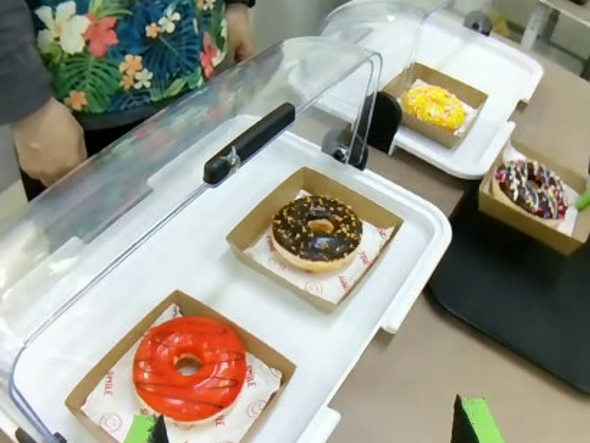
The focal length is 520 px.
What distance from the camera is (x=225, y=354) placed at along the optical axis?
1.316 feet

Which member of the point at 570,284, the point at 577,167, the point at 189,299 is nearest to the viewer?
the point at 189,299

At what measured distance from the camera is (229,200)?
575 millimetres

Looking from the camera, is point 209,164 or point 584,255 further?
point 584,255

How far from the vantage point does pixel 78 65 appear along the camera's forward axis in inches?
21.81

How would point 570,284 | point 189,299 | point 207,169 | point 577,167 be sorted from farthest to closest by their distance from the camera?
point 577,167, point 570,284, point 189,299, point 207,169

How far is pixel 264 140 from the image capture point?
340mm

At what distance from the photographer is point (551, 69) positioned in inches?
38.50

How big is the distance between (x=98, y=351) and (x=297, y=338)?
181mm

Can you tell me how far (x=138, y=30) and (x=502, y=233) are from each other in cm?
50.1

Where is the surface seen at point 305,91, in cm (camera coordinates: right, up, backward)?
(0.9, 10.5, -40.8)

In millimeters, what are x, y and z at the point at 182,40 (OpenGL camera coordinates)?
(-143, 234, -631)

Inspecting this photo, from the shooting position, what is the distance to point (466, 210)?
619mm

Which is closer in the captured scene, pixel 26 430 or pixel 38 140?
pixel 26 430

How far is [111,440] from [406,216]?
15.28 inches

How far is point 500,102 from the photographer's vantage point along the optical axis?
0.794m

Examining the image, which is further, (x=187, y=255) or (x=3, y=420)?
(x=187, y=255)

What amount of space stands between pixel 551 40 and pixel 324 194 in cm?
216.3

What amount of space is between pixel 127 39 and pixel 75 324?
33.7cm

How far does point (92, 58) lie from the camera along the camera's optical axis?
21.99 inches

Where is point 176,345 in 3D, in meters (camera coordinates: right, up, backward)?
(-0.097, -0.100, -0.404)

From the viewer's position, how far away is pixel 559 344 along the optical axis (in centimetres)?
49.7

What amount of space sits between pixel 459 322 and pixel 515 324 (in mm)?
66
